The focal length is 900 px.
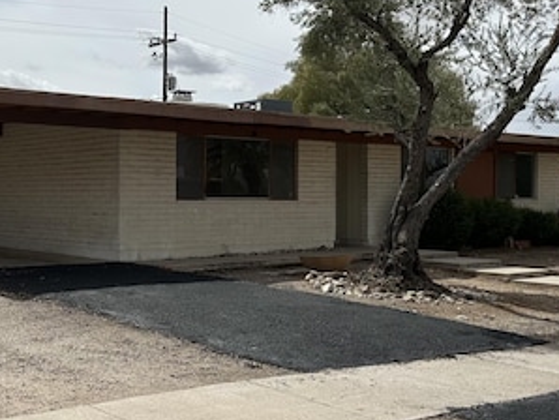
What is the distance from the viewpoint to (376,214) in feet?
64.8

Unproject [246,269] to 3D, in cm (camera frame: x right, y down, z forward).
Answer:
(-57, 101, 1547)

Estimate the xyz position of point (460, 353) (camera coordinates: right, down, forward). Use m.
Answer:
(1.75, 1.39, 8.99)

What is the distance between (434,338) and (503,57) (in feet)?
19.7

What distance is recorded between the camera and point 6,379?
275 inches

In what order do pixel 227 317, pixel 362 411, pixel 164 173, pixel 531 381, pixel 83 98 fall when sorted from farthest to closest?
pixel 164 173, pixel 83 98, pixel 227 317, pixel 531 381, pixel 362 411

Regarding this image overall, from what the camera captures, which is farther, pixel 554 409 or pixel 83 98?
pixel 83 98

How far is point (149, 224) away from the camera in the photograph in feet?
50.3

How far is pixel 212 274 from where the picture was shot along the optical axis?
14.4 m

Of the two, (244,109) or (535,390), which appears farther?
(244,109)

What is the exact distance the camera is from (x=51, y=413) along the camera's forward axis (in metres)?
5.98

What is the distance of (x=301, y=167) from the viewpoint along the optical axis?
17.9 m

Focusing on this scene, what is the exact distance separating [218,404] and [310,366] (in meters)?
1.64

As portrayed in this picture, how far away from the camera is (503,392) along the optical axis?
7364 millimetres

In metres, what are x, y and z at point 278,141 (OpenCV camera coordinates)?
(-0.03, -1.33, 17.49)

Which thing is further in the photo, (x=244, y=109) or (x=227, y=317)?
(x=244, y=109)

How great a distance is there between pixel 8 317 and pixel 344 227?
11396mm

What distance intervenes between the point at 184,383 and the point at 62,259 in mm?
8774

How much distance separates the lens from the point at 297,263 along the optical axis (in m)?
16.4

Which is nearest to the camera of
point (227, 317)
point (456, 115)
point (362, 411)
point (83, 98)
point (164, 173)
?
point (362, 411)

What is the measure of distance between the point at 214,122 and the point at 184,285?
14.5ft

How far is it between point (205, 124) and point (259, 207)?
216 cm

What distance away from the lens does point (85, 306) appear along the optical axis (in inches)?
408
